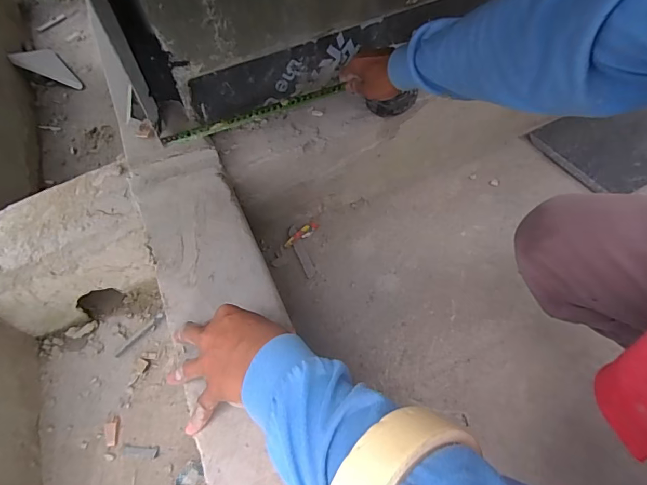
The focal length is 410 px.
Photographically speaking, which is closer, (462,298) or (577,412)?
(577,412)

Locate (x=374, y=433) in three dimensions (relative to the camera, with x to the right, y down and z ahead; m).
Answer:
(0.024, 0.090, 0.192)

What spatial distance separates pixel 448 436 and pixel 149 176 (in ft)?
1.845

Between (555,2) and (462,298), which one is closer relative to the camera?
(555,2)

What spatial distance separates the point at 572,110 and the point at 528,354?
1.321ft

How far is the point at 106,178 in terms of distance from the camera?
25.81 inches

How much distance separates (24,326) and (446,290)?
72.5cm

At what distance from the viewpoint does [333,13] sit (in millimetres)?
656

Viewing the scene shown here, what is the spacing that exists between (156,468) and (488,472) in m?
0.584

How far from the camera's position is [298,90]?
719 millimetres

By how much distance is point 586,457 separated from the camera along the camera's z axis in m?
0.550

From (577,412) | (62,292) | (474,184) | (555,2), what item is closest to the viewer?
(555,2)

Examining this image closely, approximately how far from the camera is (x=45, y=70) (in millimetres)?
1274

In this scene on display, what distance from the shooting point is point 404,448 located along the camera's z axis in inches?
7.14

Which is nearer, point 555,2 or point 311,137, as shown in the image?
point 555,2

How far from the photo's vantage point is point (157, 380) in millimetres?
681

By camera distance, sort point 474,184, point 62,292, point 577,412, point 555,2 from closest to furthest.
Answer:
point 555,2 < point 577,412 < point 62,292 < point 474,184

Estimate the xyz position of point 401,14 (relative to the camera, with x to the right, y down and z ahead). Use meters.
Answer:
(0.133, -0.390, 0.699)

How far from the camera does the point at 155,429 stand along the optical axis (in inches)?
25.03

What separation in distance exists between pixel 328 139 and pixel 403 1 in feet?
0.863

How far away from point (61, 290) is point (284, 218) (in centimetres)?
39.3

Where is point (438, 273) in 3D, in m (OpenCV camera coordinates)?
(0.207, 0.055, 0.731)

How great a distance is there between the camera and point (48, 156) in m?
1.056
